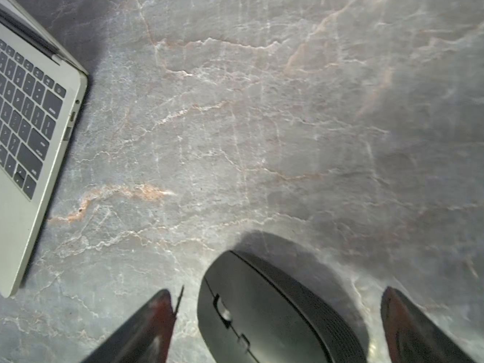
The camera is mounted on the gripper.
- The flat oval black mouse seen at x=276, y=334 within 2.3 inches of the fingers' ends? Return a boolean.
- true
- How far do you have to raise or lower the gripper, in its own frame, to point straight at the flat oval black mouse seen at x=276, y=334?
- down: 1.1 inches
